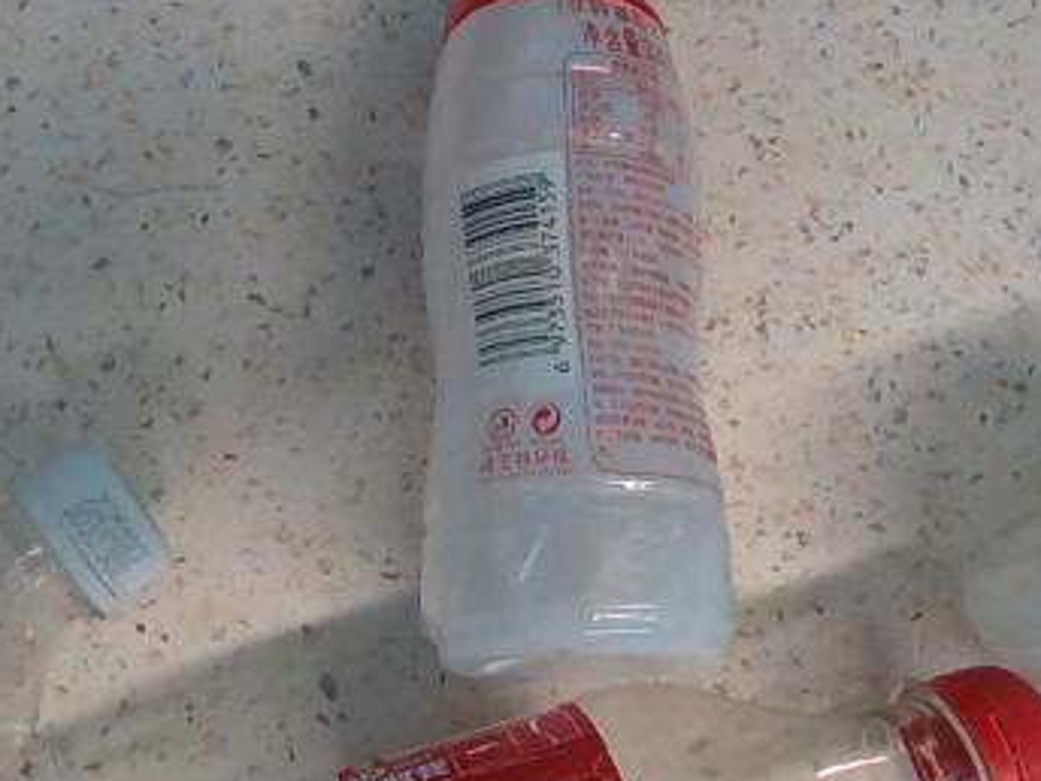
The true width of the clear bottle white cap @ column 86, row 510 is 0.017 metres.
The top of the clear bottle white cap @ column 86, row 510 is 0.042 metres above the table.
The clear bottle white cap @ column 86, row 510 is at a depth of 0.212 metres.
